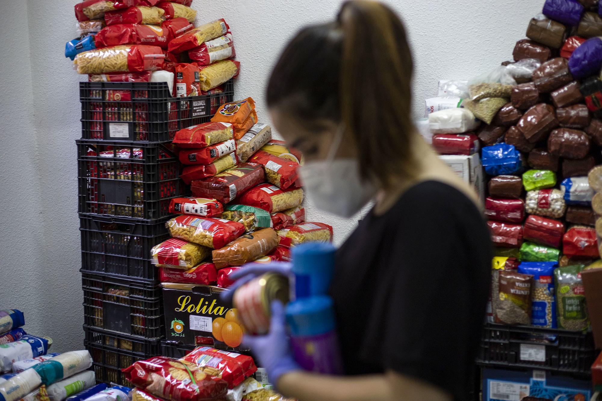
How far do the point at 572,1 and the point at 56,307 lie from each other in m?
3.61

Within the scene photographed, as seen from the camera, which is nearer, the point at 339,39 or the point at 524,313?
the point at 339,39

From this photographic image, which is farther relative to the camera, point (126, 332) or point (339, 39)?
point (126, 332)

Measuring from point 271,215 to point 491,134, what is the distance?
125 cm

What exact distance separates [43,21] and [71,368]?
2248 mm

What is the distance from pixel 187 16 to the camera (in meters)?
3.38

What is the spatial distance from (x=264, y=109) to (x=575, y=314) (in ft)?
6.62

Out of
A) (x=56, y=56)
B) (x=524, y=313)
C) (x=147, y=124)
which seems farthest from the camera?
(x=56, y=56)

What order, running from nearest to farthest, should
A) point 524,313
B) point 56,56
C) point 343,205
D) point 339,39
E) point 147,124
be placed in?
point 339,39, point 343,205, point 524,313, point 147,124, point 56,56

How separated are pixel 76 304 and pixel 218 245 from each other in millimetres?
1640

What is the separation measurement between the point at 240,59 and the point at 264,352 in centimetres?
270

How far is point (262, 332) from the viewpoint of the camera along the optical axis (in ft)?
3.83

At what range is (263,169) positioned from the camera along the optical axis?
3.25m

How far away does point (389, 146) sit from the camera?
877mm

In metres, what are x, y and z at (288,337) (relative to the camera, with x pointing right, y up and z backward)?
(-0.03, -0.27, -1.10)

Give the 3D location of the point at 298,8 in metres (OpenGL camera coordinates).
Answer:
(-0.01, 1.13, -3.29)

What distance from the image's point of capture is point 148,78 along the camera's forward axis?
2908mm

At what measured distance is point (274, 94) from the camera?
97 centimetres

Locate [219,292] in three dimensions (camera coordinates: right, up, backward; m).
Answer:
(-0.40, -0.46, -2.77)

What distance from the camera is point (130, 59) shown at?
2.84 m

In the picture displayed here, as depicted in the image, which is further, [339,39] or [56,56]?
[56,56]

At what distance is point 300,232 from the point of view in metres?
3.10

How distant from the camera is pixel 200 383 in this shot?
95.7 inches
